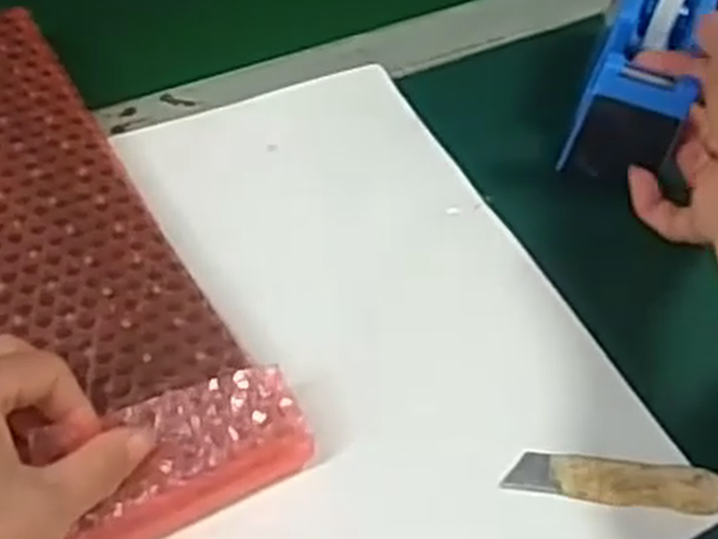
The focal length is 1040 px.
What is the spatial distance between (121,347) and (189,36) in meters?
0.685

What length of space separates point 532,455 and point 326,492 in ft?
0.293

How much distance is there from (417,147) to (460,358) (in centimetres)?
12.9

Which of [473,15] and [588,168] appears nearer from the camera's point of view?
[588,168]

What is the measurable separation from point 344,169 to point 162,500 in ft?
0.672

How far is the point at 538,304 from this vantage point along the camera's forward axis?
485 millimetres

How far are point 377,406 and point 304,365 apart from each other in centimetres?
3.6

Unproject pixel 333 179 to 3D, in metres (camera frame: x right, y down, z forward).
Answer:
(-0.013, -0.045, 0.517)

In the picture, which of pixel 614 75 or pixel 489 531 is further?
pixel 614 75

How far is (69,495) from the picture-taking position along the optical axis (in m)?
0.348

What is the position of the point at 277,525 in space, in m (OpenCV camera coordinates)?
(-0.031, 0.099, 0.399)

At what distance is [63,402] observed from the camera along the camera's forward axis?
0.368 m

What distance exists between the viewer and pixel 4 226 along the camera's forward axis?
44.4 centimetres

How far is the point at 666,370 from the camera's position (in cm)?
48.6

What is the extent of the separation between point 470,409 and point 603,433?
0.057 m

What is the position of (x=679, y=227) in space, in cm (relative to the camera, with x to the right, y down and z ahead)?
(15.0, -1.9, 49.3)

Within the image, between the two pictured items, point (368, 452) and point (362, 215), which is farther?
point (362, 215)

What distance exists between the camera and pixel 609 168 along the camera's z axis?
517mm

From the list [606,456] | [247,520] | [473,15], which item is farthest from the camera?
[473,15]

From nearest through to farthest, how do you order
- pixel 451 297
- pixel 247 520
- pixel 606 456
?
pixel 247 520
pixel 606 456
pixel 451 297

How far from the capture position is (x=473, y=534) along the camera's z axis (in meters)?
0.412

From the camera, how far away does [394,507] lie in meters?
0.414

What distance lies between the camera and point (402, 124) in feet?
1.792
